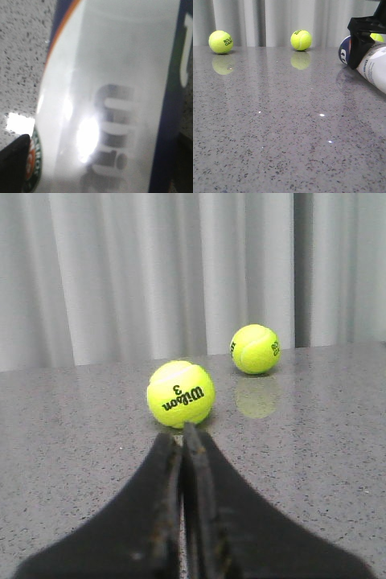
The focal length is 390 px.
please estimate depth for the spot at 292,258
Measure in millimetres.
632 millimetres
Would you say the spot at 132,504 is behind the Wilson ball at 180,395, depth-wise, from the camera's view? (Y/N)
N
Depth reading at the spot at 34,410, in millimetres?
484 millimetres
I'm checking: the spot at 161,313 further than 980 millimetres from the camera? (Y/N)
N
